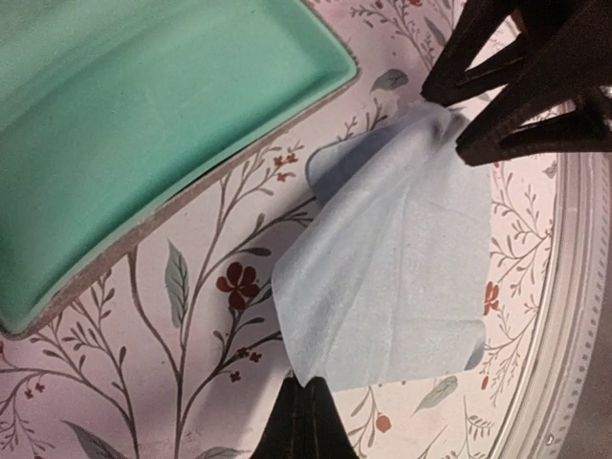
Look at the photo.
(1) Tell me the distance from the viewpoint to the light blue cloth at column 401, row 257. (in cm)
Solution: 13.4 centimeters
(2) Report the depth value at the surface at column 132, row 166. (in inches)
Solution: 3.9 inches
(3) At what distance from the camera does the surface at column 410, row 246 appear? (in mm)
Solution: 137 millimeters
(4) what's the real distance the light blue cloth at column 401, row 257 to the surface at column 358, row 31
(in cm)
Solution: 11.1 centimeters
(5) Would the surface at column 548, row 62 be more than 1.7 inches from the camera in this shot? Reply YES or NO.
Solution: YES
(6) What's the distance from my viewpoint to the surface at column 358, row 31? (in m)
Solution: 0.140 meters
